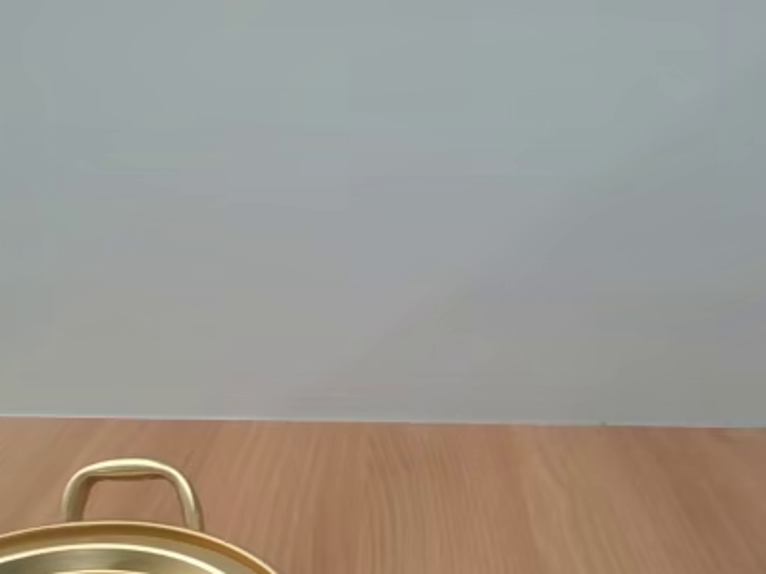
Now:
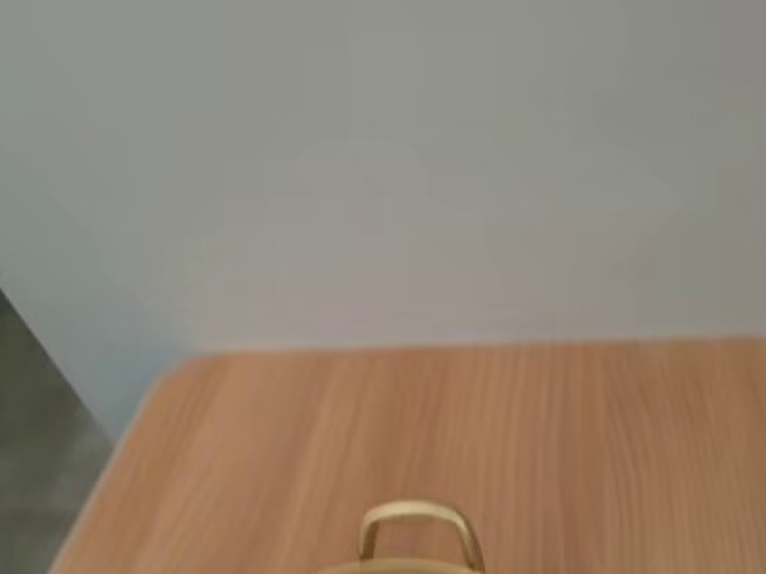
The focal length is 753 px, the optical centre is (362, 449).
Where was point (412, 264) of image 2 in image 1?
[187, 326]
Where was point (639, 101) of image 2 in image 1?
[397, 179]
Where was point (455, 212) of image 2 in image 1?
[231, 272]
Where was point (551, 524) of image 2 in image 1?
[303, 559]
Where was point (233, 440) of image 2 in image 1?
out of view
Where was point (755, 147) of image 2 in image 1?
[494, 234]
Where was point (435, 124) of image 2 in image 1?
[216, 180]
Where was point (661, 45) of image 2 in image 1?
[413, 131]
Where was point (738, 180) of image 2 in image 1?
[482, 264]
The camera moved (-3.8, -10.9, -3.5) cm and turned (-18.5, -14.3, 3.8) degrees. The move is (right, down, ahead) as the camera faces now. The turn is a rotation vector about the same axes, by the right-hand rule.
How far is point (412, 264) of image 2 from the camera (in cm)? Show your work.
Same point in image 1: (187, 326)
Lens distortion: small
Corrected for the turn = (187, 326) rotated by (18.5, 14.3, -3.8) degrees = (354, 67)
Parallax in y = 67 − 264 = -197 px
Pixels from centre = 67 − 449 = -382 px
Depth = (focal length × move down − pixels from centre × move ahead) ÷ parallax = (753 × (-10.9) − (-382) × (-3.5)) ÷ (-197) = (-8207.7 − 1337) ÷ (-197) = -9544.7 ÷ (-197) = 48.5 cm
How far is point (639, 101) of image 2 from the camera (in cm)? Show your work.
Same point in image 1: (397, 179)
Lens distortion: small
Corrected for the turn = (397, 179) rotated by (18.5, 14.3, -3.8) degrees = (588, -177)
Parallax in y = -177 − 101 = -278 px
Pixels from centre = -177 − 449 = -626 px
Depth = (focal length × move down − pixels from centre × move ahead) ÷ parallax = (753 × (-10.9) − (-626) × (-3.5)) ÷ (-278) = (-8207.7 − 2191) ÷ (-278) = -10398.7 ÷ (-278) = 37.4 cm
